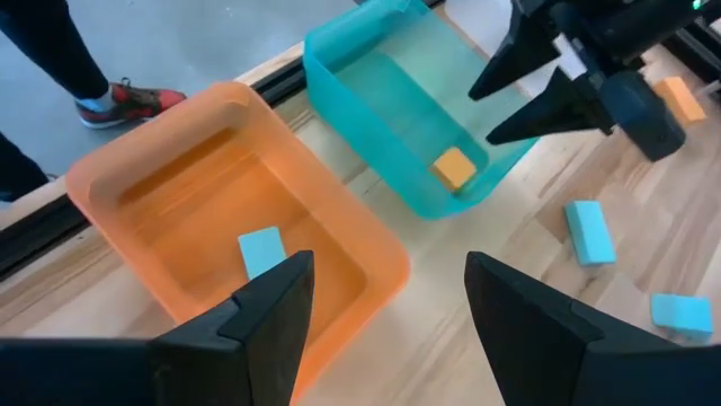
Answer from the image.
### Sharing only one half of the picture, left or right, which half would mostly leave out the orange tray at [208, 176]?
right

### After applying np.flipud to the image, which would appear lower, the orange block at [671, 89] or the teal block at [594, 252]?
the orange block

